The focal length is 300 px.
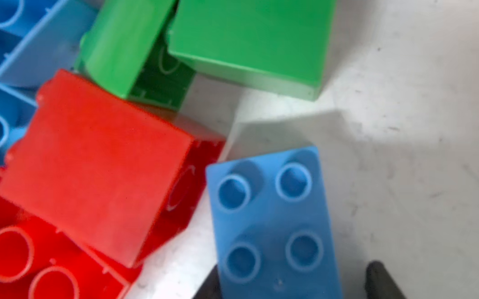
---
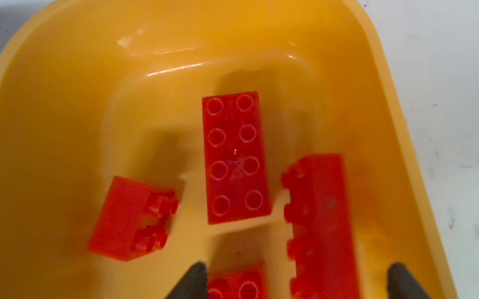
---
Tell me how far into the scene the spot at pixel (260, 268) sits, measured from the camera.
I'd estimate 0.16 meters.
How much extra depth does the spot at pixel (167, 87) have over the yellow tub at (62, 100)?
Depth difference is 0.03 meters.
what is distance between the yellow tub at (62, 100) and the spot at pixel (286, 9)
I'd say 0.12 meters.
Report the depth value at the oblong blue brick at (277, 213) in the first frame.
Looks like 0.08 meters.
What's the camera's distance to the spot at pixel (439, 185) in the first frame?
I'd say 0.09 meters.
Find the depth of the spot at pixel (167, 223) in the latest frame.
The depth is 0.18 meters.
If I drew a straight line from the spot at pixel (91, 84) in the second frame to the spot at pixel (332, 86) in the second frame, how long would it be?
0.13 meters
